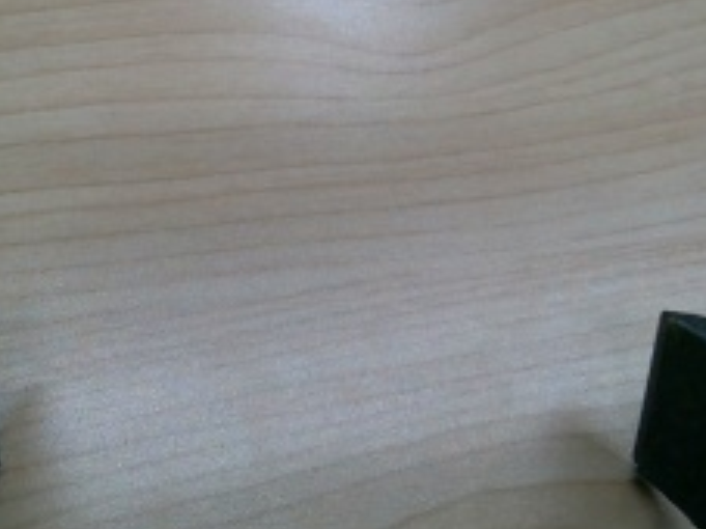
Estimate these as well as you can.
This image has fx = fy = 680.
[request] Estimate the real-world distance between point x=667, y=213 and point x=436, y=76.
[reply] 4.8cm
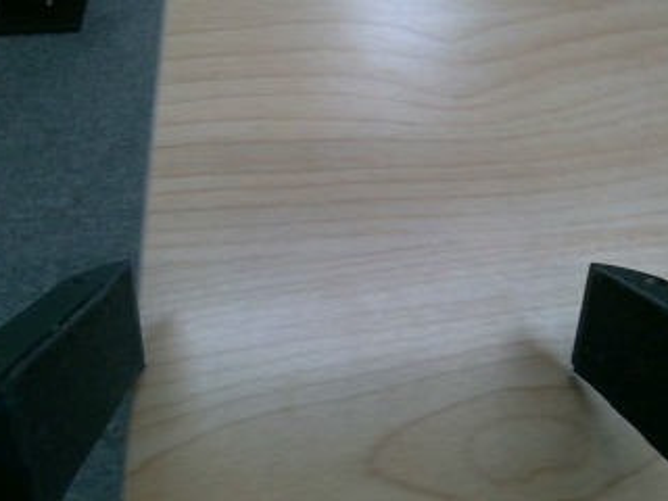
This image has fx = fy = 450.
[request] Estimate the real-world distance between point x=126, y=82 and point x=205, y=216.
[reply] 109.2cm
